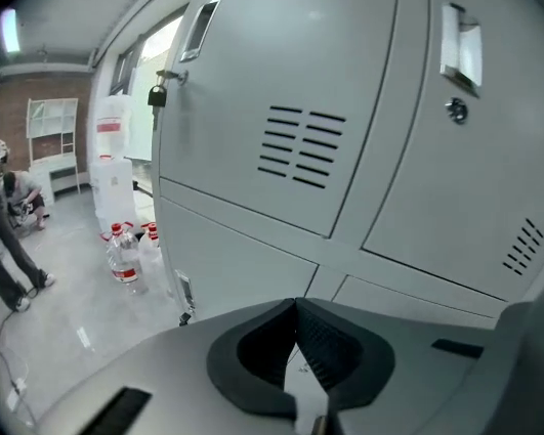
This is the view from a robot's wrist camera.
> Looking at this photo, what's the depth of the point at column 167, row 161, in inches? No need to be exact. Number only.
8
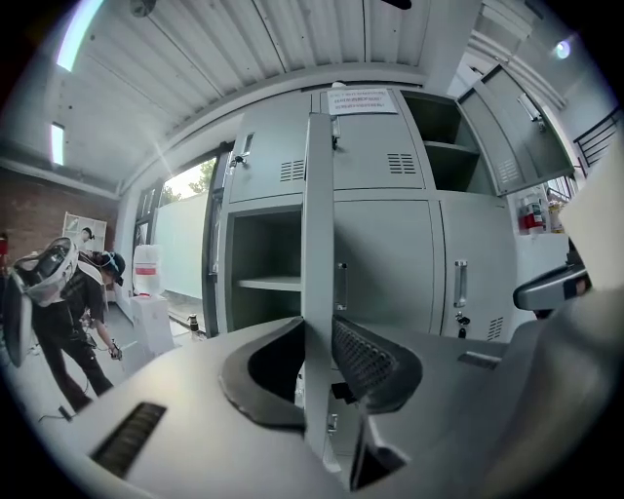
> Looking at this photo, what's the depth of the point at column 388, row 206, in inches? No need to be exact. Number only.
12
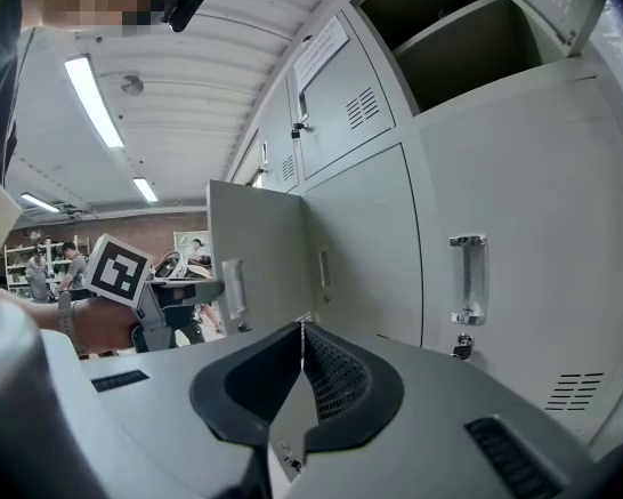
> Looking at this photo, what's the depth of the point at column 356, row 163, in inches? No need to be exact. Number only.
11
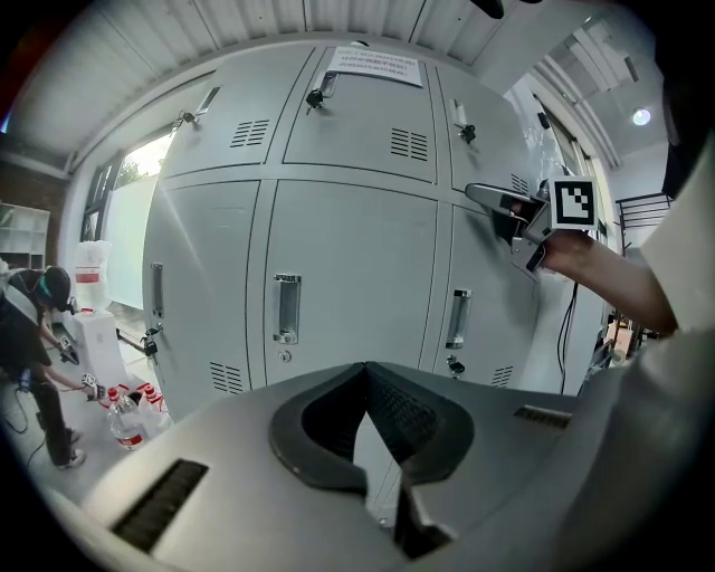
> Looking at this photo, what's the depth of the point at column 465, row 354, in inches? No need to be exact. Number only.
11
